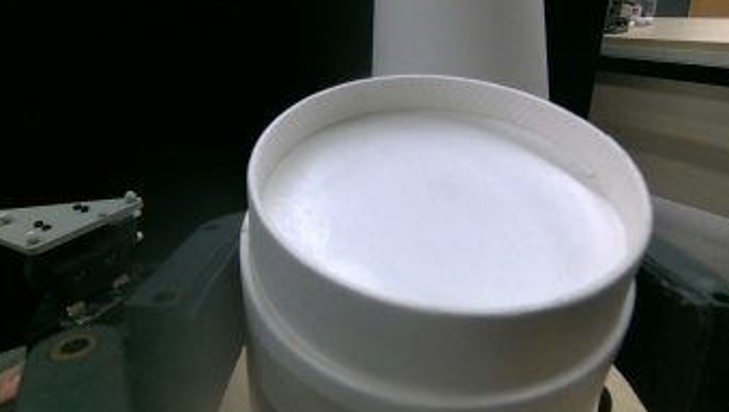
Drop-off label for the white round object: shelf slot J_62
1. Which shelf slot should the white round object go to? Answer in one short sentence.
It should go to shelf slot J_62.
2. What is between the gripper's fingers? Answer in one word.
Container
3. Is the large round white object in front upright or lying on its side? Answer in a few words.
It is upright.
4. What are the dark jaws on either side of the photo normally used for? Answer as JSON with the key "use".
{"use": "gripping objects"}
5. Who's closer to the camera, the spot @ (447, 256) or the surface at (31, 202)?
The spot @ (447, 256) is closest.
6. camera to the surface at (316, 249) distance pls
That's 7.1 cm.
